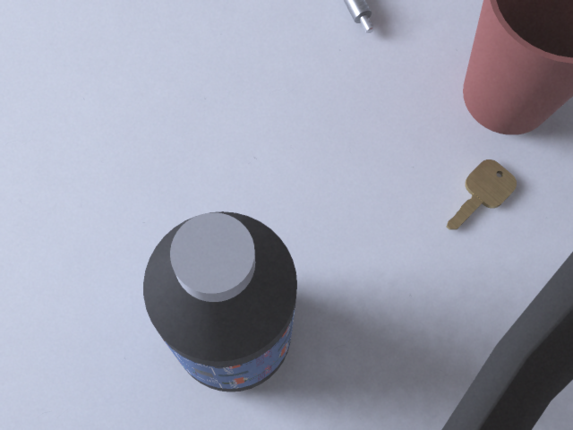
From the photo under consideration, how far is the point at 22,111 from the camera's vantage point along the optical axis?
45.5 centimetres

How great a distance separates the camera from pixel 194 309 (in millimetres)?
290

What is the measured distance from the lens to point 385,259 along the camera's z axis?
0.429 metres

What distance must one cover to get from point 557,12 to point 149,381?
0.980 feet

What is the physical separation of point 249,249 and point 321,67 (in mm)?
222

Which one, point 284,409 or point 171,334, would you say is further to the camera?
point 284,409

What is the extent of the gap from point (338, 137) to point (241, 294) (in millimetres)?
188

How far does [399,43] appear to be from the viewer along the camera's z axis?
1.560 feet

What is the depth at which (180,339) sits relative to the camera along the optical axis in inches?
11.92

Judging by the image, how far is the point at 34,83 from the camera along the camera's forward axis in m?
0.461

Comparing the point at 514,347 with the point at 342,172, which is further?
the point at 342,172

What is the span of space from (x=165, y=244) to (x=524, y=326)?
18.4cm

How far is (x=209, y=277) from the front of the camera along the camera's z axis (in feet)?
0.888

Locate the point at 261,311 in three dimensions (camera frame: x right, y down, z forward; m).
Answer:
(-0.010, 0.037, 0.298)

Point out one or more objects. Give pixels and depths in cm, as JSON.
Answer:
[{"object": "key", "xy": [484, 190], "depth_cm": 44.0}, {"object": "bottle", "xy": [223, 298], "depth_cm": 27.8}]

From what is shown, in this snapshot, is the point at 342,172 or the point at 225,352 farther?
the point at 342,172

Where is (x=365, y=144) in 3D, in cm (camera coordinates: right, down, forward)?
(4.6, -4.1, 45.2)

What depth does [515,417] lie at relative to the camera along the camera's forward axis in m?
0.150
